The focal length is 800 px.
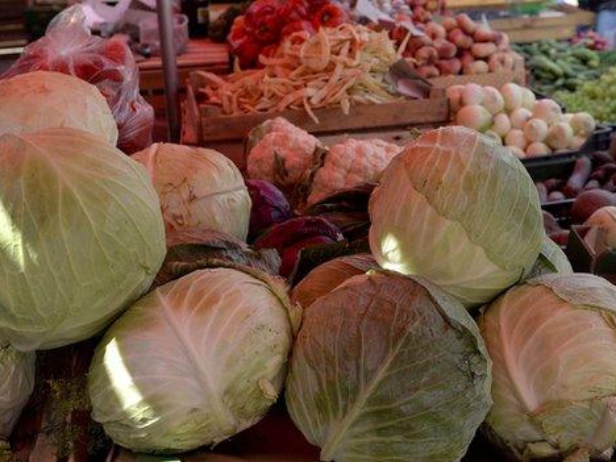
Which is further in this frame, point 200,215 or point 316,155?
point 316,155

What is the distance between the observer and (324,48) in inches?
176

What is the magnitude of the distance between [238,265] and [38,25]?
225 inches

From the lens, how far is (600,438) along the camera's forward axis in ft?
4.31

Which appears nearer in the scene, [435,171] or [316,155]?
[435,171]

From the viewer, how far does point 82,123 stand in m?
2.06

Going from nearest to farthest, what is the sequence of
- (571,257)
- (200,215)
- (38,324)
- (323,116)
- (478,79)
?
(38,324), (200,215), (571,257), (323,116), (478,79)

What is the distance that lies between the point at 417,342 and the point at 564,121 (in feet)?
12.3

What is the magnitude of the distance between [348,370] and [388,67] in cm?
350

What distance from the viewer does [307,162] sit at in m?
3.19

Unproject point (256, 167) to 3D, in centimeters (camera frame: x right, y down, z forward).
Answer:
(-21, -26, 329)

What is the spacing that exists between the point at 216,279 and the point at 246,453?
0.31 metres

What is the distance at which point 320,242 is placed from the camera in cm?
207

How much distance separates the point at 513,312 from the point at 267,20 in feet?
13.3

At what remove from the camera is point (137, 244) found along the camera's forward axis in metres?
1.38

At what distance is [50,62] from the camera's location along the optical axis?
2.94 m

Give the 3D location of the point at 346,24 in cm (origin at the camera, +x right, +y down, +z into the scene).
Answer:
(23, -123, 474)

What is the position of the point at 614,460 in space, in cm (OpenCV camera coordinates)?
(53, 40, 137)

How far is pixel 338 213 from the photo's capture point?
2332mm

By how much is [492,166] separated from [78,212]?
718 mm

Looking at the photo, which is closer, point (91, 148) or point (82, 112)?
point (91, 148)

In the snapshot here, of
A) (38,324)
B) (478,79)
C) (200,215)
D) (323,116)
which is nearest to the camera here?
(38,324)

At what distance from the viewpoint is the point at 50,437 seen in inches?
60.1
